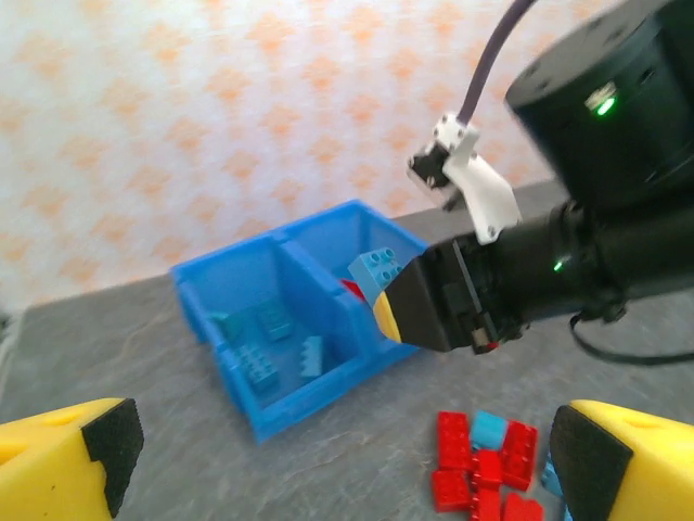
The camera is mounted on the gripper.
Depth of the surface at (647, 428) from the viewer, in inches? 3.0 in
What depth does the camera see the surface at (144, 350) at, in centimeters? 58.9 cm
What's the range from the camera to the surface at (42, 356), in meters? 0.586 m
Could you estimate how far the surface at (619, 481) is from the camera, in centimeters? 7.3 cm
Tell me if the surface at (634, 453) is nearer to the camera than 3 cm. nope
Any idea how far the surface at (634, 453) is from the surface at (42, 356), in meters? 0.701 m
